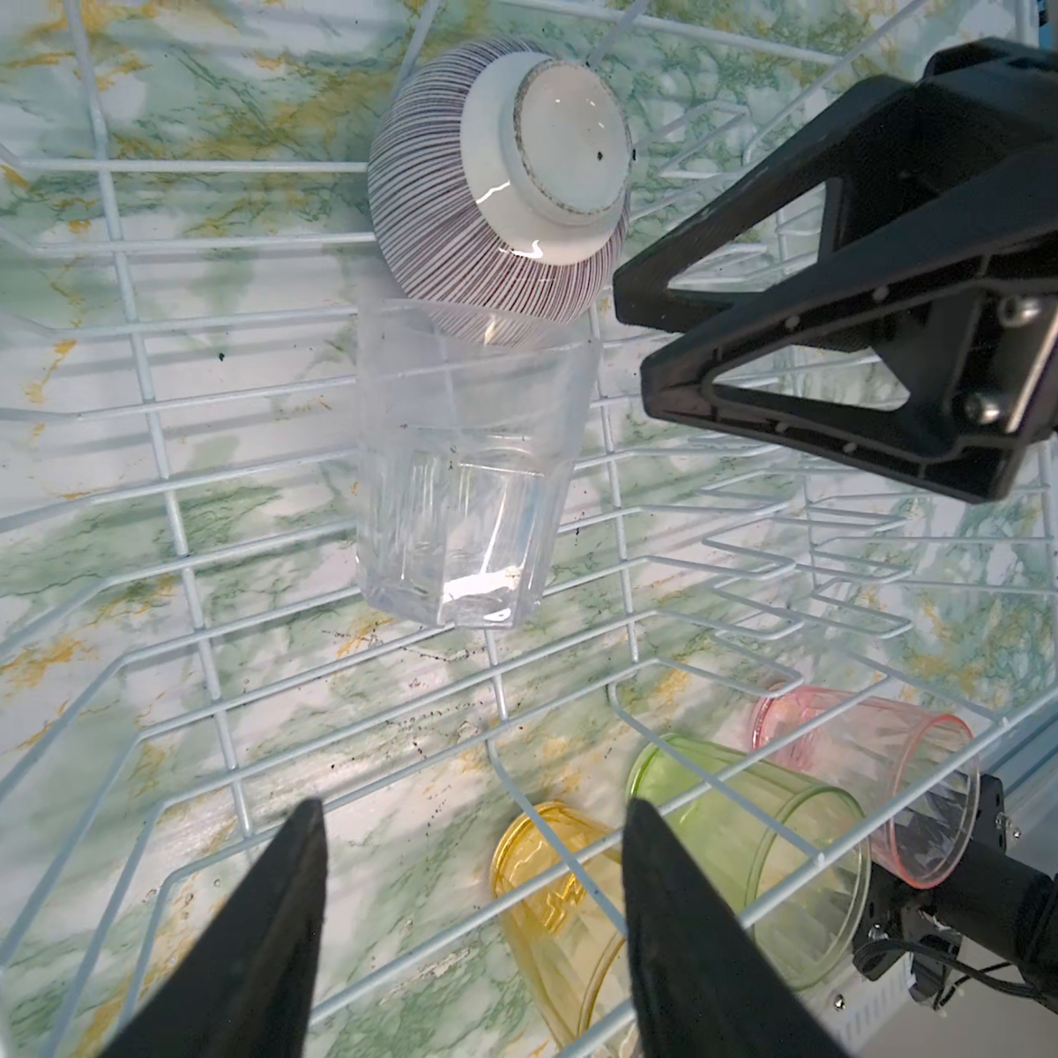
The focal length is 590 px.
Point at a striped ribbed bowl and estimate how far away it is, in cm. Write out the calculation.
Position in the image: (496, 229)
Edge pixels: (371, 153), (626, 194)
Apparent size = √((626 − 371)² + (194 − 153)²) = 258 px
True size ≈ 9.3 cm
Depth = focal length × true size ÷ apparent size = 590 × 9.3 ÷ 258 = 21.3 cm
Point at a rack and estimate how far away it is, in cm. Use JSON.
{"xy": [772, 570], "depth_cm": 37.5}
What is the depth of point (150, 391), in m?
0.220
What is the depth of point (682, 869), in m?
0.077
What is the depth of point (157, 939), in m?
0.229
